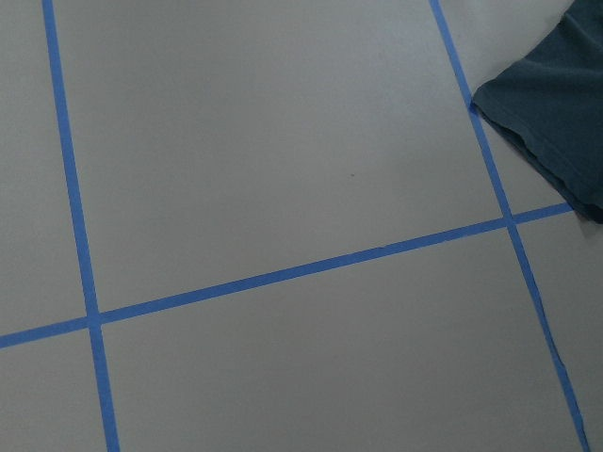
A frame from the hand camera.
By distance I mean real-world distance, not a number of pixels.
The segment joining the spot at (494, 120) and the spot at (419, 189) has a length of 11 cm.
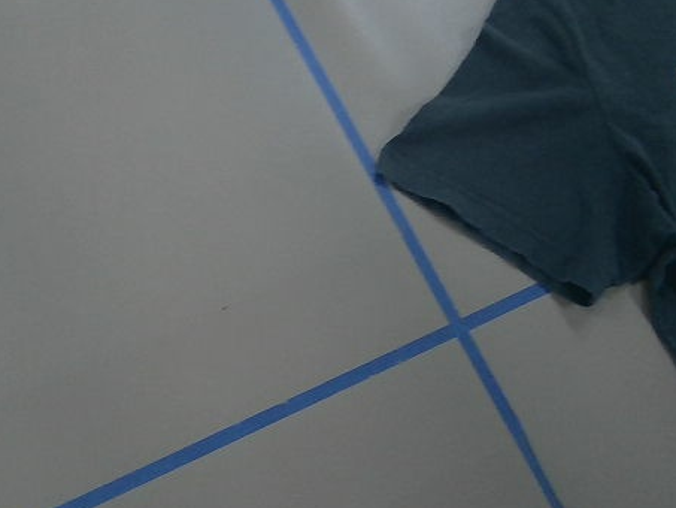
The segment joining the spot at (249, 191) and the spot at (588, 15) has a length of 32 cm.
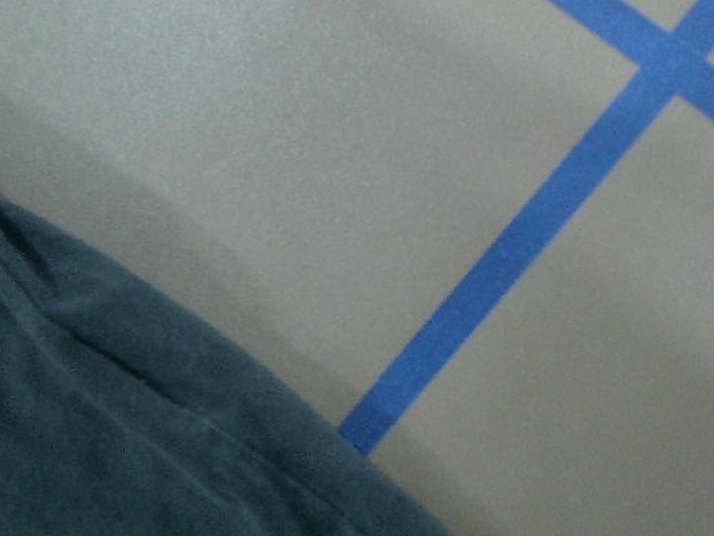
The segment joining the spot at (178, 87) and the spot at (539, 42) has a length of 9 cm.
